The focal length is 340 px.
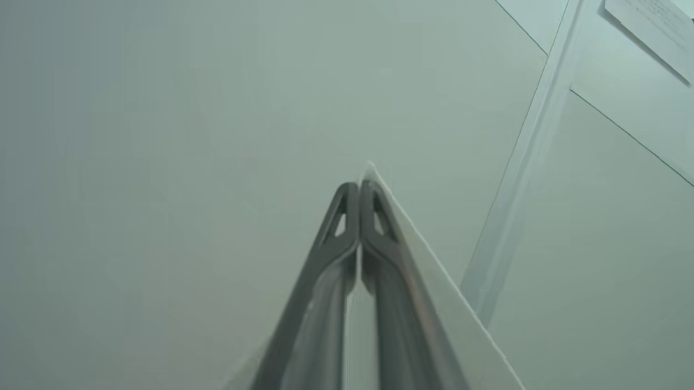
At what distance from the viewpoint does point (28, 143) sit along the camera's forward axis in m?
0.302

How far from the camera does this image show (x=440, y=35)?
1.570 ft

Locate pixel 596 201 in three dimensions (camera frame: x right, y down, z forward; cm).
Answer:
(39.4, 1.1, 53.4)

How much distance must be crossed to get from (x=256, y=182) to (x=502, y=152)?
0.350 meters

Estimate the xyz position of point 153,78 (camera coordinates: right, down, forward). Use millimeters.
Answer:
(-204, -123, 350)

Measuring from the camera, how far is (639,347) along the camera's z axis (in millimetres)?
536

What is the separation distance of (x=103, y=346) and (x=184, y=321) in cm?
7.1

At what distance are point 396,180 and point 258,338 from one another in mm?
244

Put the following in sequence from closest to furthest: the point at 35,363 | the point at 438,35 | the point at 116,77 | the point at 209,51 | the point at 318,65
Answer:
the point at 35,363 < the point at 116,77 < the point at 209,51 < the point at 318,65 < the point at 438,35

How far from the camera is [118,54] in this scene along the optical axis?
0.338 meters

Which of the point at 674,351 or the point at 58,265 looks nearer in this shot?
the point at 58,265

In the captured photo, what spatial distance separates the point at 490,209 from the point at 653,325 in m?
0.367

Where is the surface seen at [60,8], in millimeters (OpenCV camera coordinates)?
(-289, -188, 319)

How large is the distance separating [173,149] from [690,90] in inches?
36.73

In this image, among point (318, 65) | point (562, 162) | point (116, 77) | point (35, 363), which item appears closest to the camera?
point (35, 363)

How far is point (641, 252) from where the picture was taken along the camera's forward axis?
0.556 meters

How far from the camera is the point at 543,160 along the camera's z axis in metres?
0.510

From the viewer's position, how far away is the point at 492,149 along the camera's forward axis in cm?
49.1

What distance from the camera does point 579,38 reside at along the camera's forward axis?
0.558m

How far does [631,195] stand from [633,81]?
0.211 m

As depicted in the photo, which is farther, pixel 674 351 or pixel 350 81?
pixel 674 351

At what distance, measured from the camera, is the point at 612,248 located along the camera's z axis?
535 millimetres

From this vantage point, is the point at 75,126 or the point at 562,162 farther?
the point at 562,162
